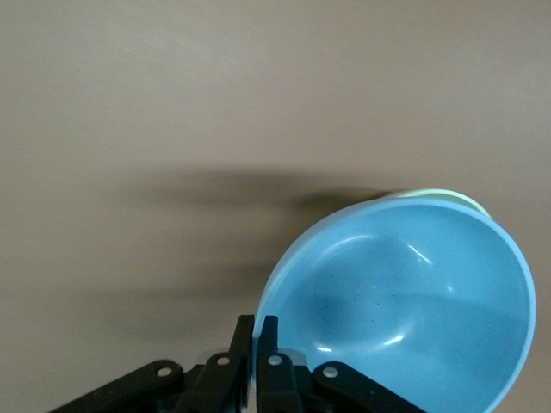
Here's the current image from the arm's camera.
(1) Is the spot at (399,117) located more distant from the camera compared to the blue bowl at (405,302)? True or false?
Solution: true
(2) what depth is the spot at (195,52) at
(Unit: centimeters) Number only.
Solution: 24.5
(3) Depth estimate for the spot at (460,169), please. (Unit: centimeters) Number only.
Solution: 30.0
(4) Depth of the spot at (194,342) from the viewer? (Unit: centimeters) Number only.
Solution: 30.8
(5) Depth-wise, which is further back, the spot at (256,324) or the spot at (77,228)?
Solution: spot at (77,228)
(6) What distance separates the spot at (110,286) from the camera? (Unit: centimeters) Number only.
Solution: 28.3
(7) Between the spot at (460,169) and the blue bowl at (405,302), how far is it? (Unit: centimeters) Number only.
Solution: 16.3
